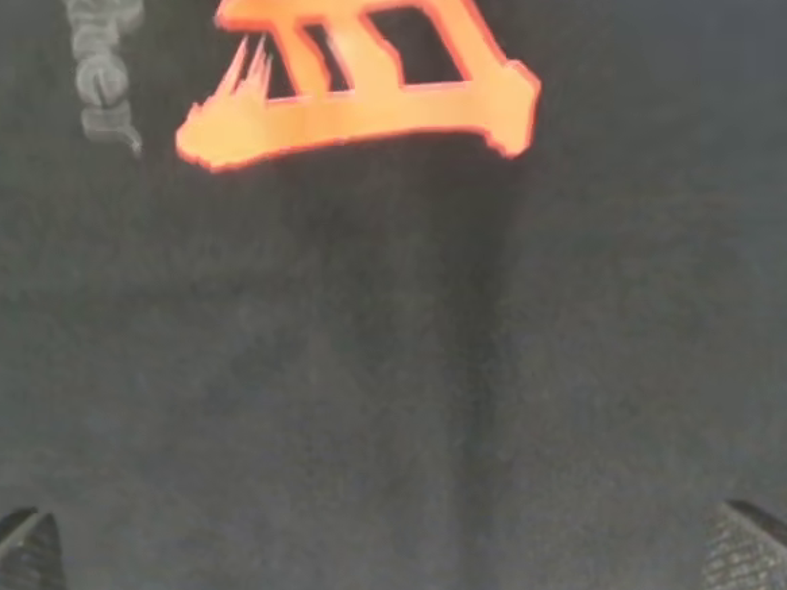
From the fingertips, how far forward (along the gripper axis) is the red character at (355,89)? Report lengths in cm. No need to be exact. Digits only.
5

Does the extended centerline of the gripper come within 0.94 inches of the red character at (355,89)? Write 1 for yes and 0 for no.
0

